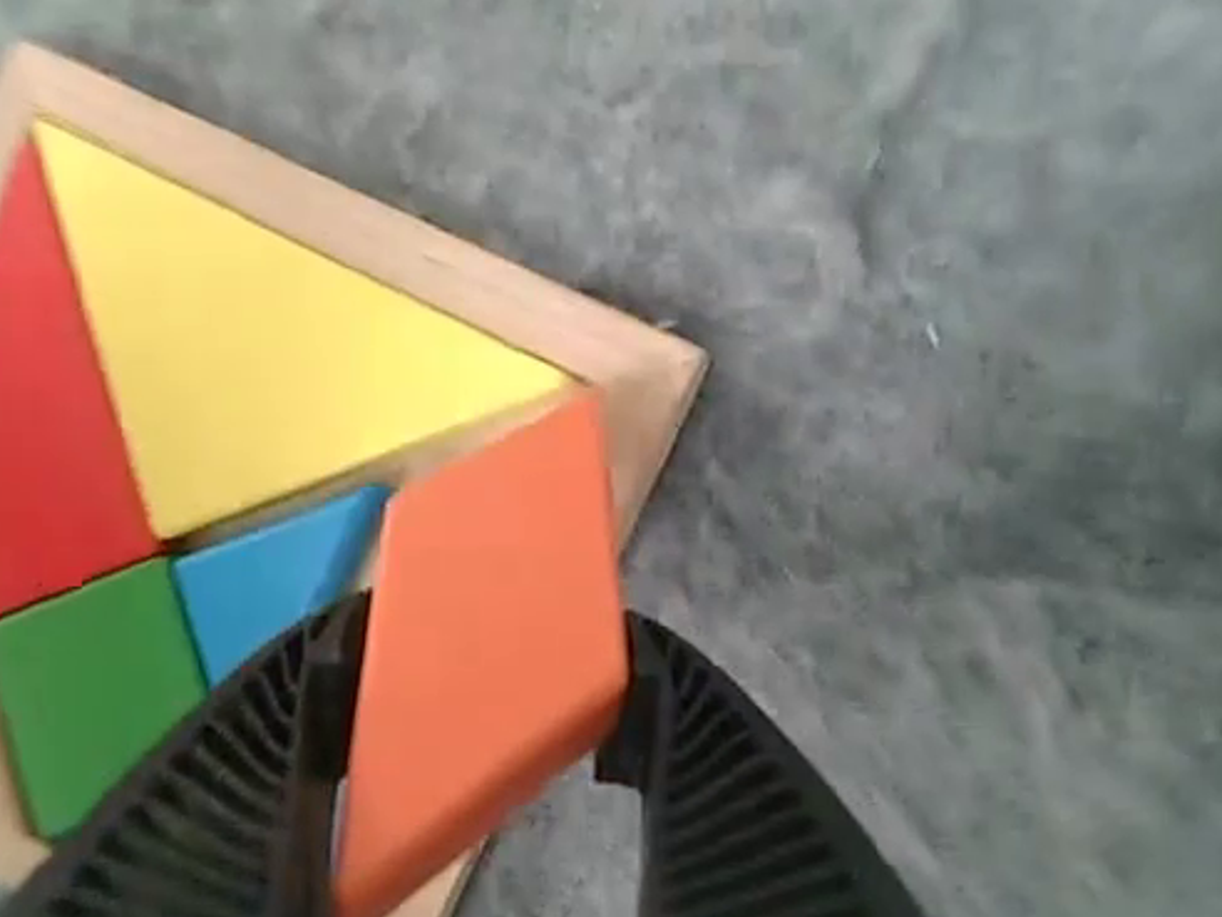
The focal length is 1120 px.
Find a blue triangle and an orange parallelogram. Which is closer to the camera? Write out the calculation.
Blue triangle: at (274, 580), depth ≈ 16.5 cm
Orange parallelogram: at (473, 615), depth ≈ 11.7 cm
Comparison: 11.7 < 16.5
Answer: orange parallelogram
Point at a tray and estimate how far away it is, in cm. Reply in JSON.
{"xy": [656, 401], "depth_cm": 15.0}
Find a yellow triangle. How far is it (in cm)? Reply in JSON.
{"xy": [257, 354], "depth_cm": 16.7}
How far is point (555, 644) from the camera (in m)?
0.115
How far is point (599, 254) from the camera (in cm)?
16.2
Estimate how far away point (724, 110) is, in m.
0.157
